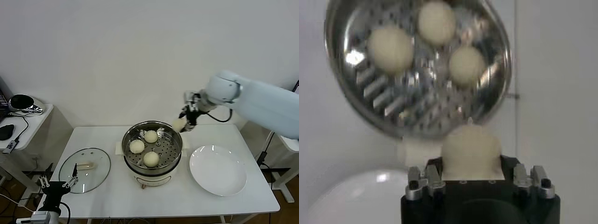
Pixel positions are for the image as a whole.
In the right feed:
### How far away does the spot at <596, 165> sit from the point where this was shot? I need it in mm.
around 396 mm

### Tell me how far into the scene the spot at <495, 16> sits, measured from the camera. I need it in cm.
around 38 cm

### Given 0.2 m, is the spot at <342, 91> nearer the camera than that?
nope

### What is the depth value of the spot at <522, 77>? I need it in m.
around 0.64 m

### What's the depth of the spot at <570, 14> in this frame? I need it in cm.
around 50 cm

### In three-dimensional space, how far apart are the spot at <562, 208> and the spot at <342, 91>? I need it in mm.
around 525 mm

